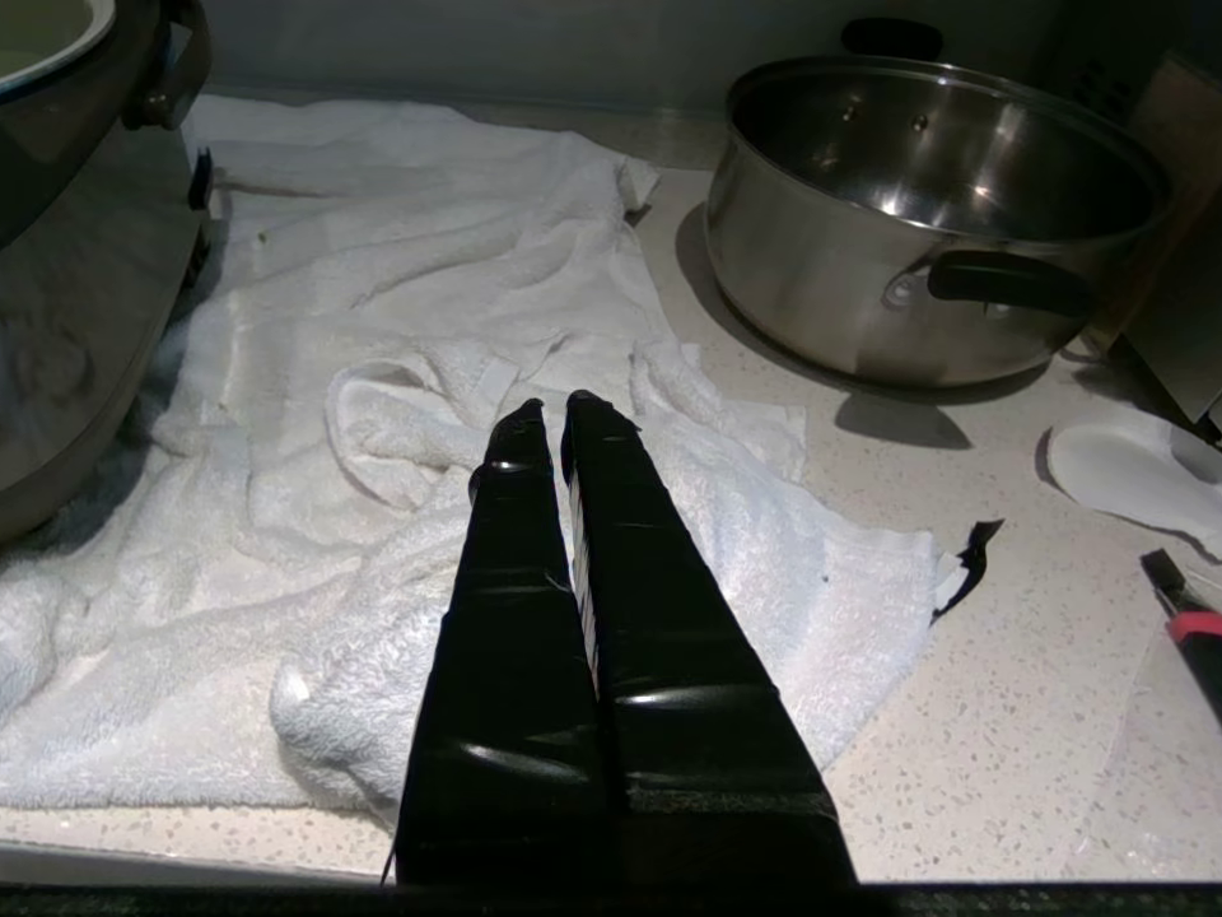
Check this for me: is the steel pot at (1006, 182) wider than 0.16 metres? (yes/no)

Yes

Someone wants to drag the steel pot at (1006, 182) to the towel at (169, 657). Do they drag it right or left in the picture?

Left

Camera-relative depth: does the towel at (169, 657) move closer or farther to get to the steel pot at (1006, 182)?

Farther

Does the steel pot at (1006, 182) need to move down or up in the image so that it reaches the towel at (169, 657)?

Down

